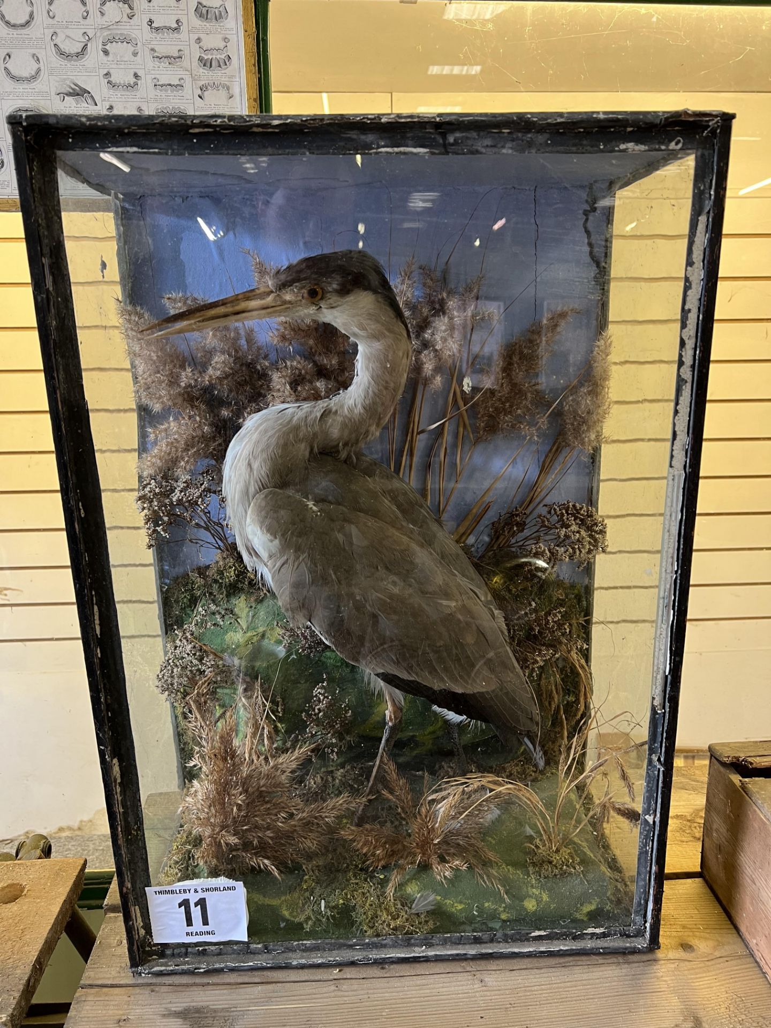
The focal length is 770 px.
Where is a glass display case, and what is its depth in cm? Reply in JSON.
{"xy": [380, 512], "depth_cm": 79.5}
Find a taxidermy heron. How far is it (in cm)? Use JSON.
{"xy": [363, 517], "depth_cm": 78.8}
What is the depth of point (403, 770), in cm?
86.2
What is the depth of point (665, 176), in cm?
71.7
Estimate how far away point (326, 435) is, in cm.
78.2
